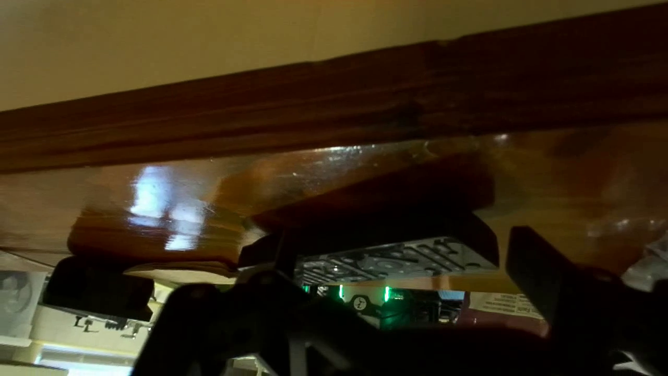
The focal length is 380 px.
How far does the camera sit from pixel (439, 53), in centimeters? 14.8 centimeters.
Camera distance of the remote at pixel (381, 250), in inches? 7.6 inches.
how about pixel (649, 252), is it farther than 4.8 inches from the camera Yes.
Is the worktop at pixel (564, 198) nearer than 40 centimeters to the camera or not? Yes.
